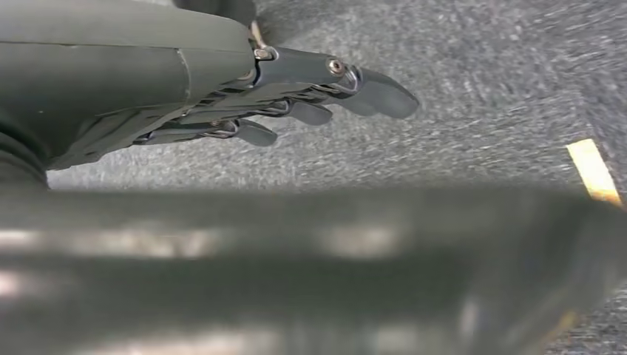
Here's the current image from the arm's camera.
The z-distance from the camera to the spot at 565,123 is 31.5 cm.
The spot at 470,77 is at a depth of 36.1 cm.
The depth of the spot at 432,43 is 38.6 cm.
